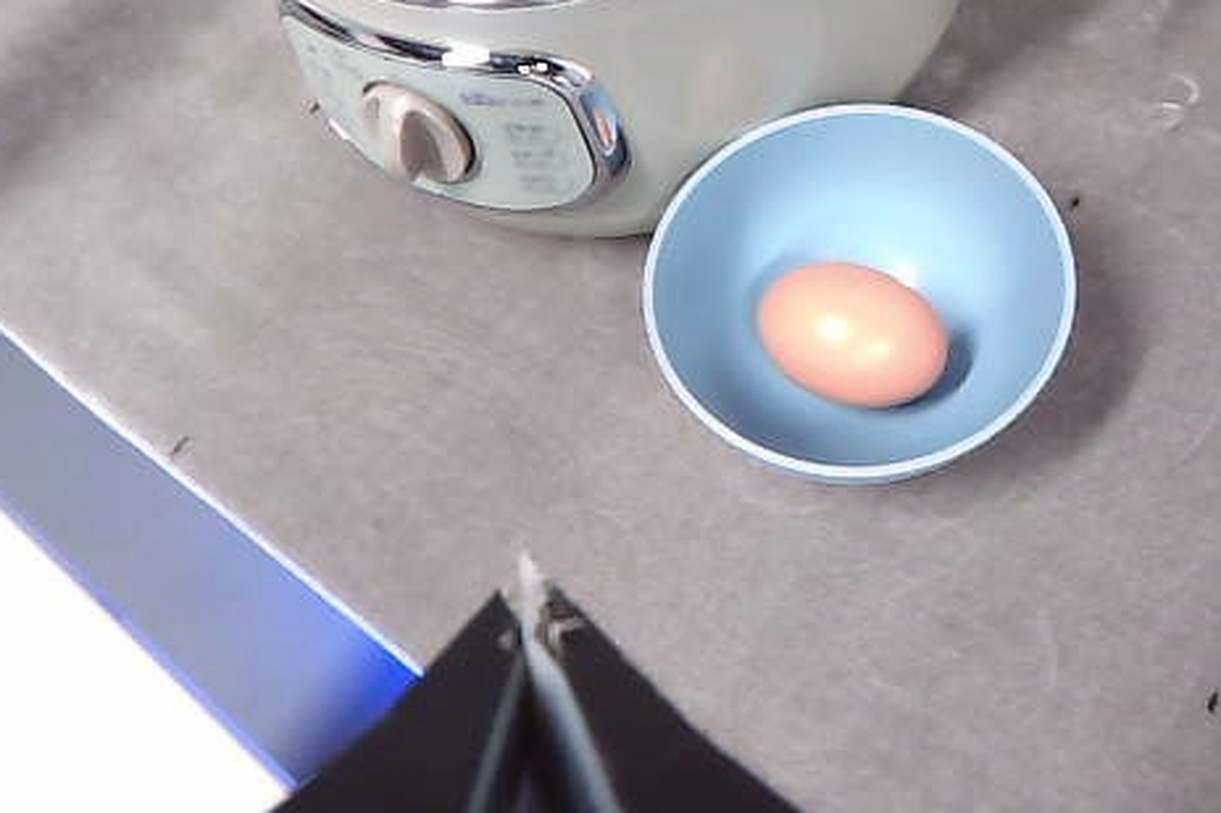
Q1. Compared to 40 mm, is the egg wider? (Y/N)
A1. Y.

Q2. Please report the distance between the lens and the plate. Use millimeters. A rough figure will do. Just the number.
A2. 367

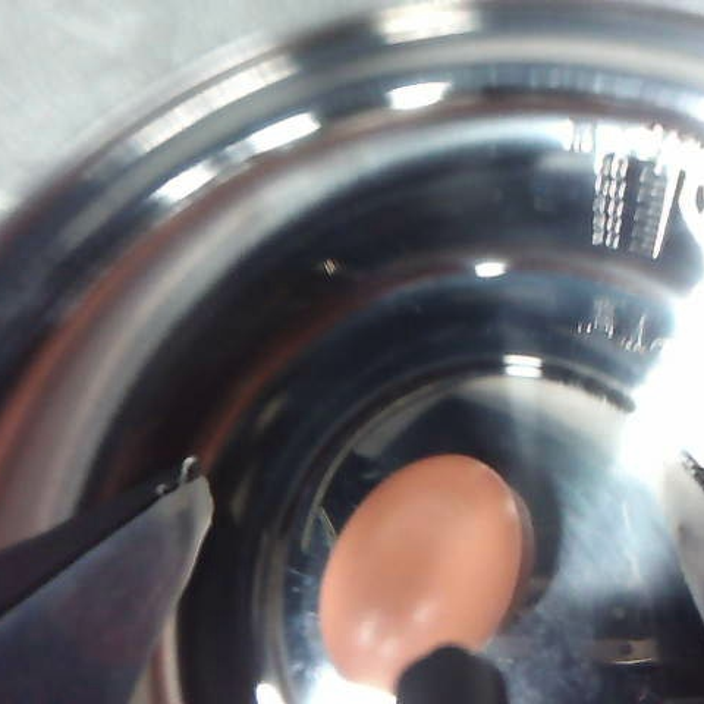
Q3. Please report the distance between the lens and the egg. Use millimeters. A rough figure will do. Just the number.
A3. 141

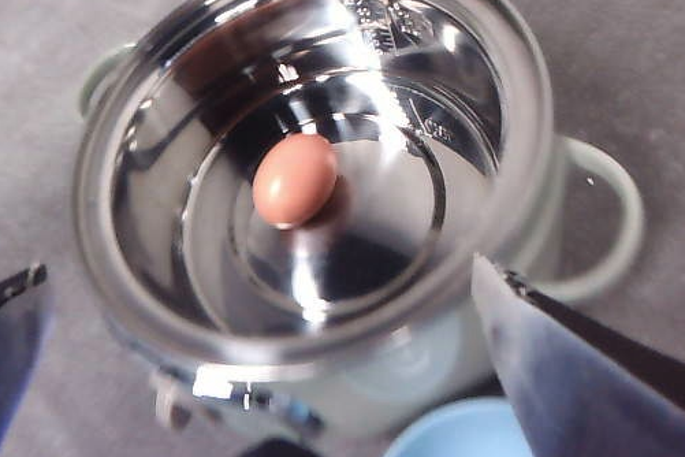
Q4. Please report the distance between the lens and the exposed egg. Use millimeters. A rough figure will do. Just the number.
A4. 335

